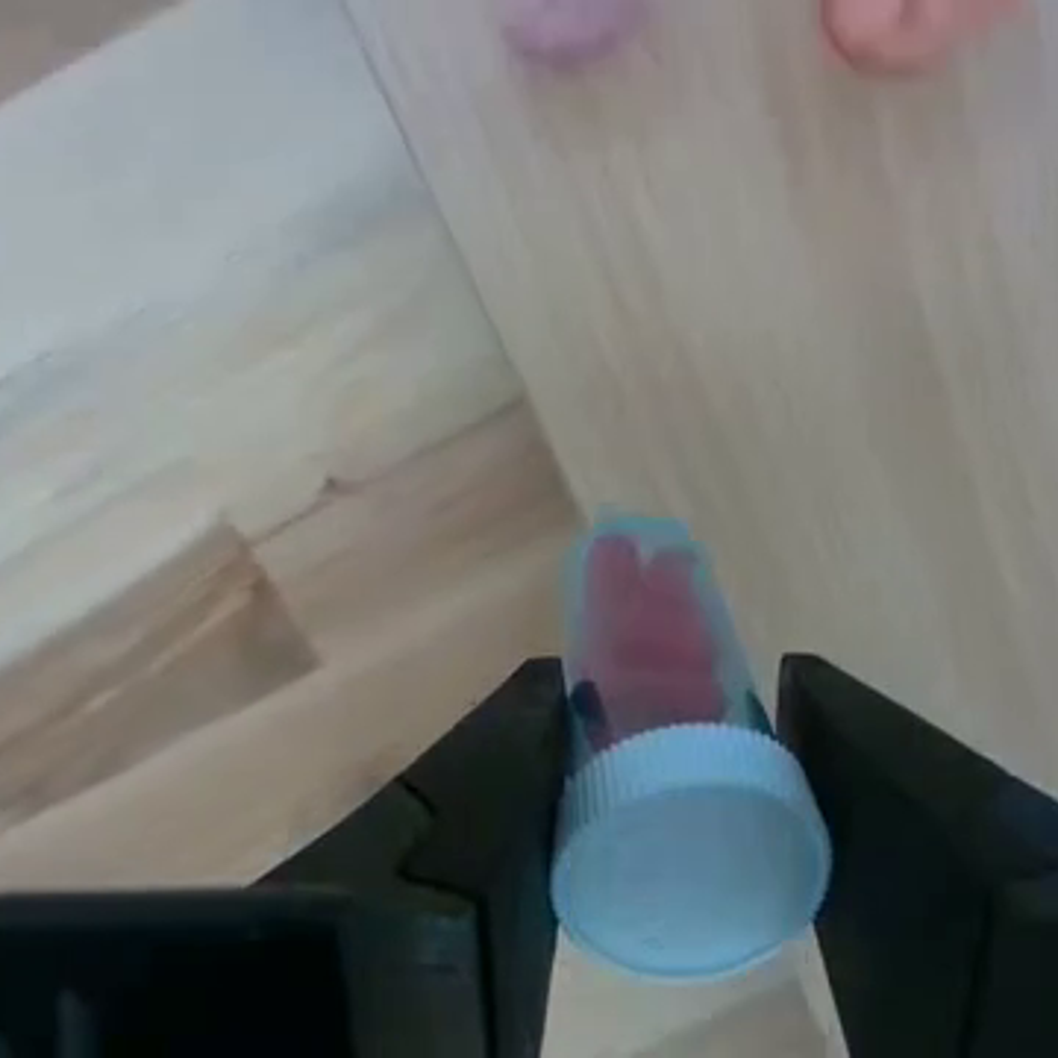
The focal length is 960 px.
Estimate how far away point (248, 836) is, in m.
0.23
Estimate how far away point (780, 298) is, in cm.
15.5
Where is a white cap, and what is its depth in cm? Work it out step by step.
Pixel: (692, 871)
Edge pixels: (556, 852), (830, 852)
Span in the image = 830 - 556 = 274 px
Physical span ≈ 2.4 cm
Distance = focal length × physical span / span in the image = 960 × 2.4 / 274 = 8.4 cm
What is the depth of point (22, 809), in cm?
22.3
